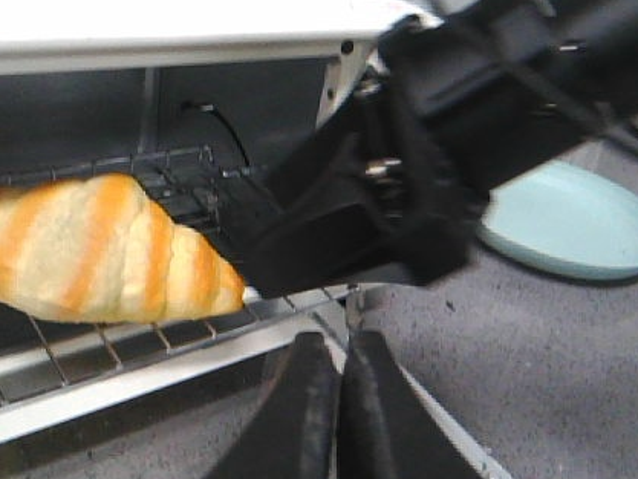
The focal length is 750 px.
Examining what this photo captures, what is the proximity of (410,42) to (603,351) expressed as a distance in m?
0.336

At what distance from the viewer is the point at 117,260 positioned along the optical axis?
32.5 centimetres

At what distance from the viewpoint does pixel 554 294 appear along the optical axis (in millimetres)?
576

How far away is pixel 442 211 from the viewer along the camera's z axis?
0.235 meters

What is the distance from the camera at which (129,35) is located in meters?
0.297

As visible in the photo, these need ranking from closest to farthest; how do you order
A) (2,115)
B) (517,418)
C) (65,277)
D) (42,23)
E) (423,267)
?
1. (423,267)
2. (42,23)
3. (65,277)
4. (517,418)
5. (2,115)

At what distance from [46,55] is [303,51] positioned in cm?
12.2

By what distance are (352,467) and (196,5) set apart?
0.951 feet

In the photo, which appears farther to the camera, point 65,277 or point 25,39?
point 65,277

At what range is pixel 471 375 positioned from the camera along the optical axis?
48.0cm

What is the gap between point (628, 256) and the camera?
0.630 meters

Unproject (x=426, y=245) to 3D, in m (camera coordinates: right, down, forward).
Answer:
(0.035, 0.002, 0.246)

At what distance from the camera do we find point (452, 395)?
0.463 meters

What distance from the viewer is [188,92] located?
1.763 ft

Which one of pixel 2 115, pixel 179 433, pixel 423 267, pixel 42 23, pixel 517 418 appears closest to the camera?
pixel 423 267

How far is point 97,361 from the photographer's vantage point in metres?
0.385

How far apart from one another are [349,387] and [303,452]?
16 millimetres

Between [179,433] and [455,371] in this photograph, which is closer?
[179,433]

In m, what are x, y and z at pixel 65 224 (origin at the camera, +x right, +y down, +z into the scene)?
(-0.108, -0.007, 0.325)

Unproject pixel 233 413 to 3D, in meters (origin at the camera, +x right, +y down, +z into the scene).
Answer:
(-0.046, 0.094, 0.421)

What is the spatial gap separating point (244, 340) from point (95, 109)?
0.783 ft

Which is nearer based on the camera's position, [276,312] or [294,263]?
[294,263]

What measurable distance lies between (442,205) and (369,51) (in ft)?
0.557
